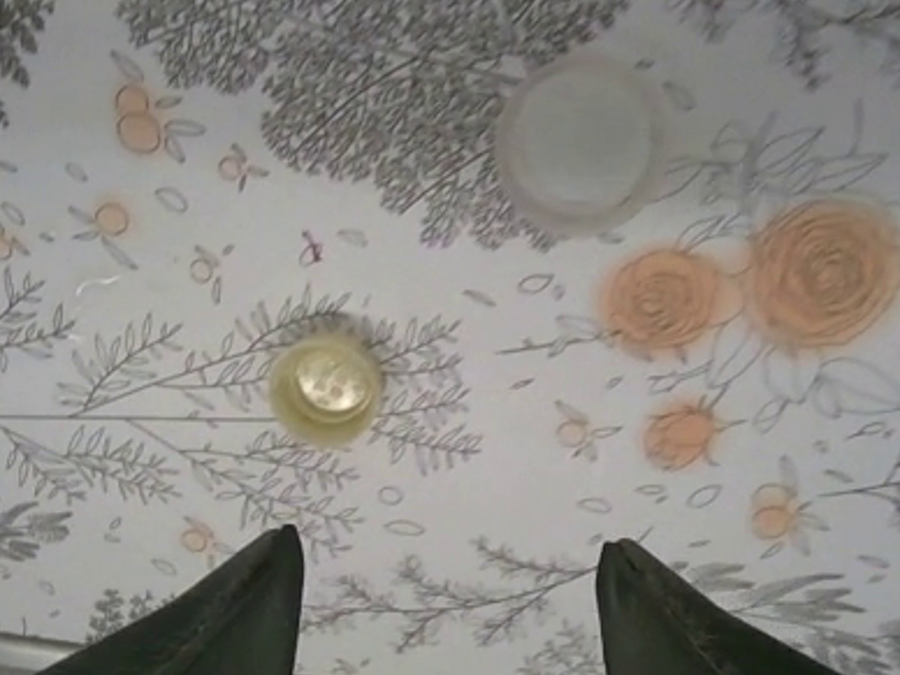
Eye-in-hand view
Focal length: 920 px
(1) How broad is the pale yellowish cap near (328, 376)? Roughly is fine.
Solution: 0.03 meters.
